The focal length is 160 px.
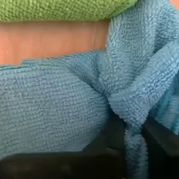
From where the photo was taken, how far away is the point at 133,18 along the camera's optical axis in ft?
0.284

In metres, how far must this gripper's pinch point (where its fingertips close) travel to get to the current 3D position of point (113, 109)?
0.024

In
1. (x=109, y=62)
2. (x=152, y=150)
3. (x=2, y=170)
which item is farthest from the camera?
(x=109, y=62)

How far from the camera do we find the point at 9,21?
9.2 cm

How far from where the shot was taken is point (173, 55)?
0.081 m

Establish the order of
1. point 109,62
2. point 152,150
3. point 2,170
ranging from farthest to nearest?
point 109,62 → point 152,150 → point 2,170

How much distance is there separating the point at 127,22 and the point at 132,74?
0.029 metres

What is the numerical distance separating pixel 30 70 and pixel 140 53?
6.1 centimetres

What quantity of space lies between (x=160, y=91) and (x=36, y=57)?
7.4cm

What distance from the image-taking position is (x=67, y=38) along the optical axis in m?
0.096

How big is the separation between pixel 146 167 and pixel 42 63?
3.01 inches

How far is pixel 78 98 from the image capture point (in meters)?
0.094

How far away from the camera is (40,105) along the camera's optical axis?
0.311ft

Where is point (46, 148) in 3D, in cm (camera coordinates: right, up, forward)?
(-2.4, -3.3, 9.7)

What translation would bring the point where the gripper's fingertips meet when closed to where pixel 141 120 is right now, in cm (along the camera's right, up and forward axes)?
(0.0, 0.2, -2.3)

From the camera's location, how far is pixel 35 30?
9.6 centimetres

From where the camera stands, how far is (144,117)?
0.084 meters

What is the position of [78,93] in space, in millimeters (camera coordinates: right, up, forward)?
(-6, -2, 94)

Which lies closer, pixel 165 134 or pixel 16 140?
pixel 165 134

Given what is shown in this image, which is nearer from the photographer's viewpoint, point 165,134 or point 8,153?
point 165,134

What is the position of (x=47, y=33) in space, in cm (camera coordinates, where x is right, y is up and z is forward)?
(-2.3, 3.2, 9.5)

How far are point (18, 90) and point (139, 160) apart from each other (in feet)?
0.240

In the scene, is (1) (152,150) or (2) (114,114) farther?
(2) (114,114)

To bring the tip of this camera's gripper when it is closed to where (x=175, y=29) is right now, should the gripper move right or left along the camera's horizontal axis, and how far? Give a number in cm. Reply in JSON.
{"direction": "right", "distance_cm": 2.0}

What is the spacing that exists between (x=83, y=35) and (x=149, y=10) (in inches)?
1.54

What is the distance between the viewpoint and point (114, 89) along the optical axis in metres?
0.089
